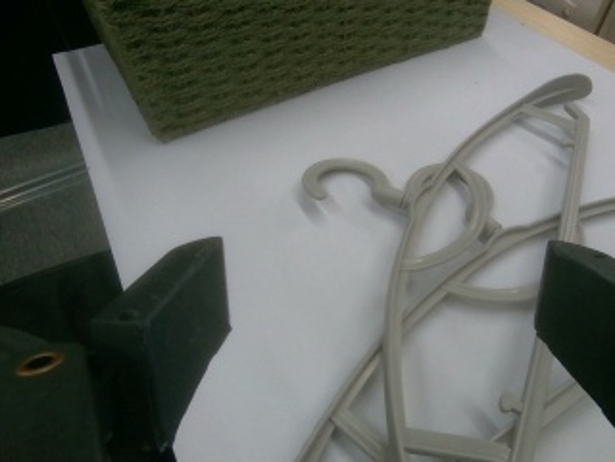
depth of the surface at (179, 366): 8cm
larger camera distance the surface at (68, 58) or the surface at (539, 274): the surface at (68, 58)
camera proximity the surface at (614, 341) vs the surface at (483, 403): the surface at (614, 341)
